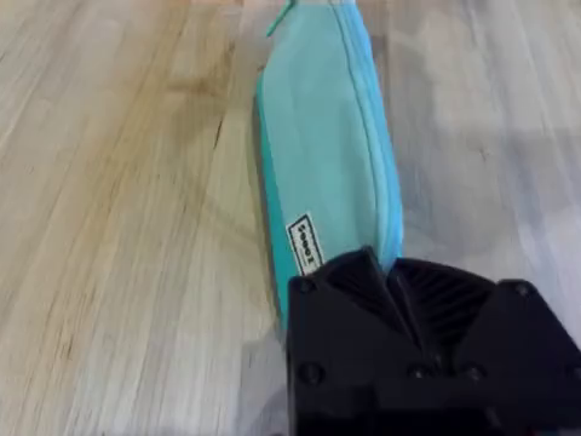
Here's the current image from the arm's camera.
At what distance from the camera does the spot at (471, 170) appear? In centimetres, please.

About 34.6 cm.

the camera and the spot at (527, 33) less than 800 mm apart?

Yes.

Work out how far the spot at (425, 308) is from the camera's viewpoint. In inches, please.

About 5.7 in.

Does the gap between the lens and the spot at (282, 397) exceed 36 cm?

No.

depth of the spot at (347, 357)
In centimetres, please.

About 11.8 cm.

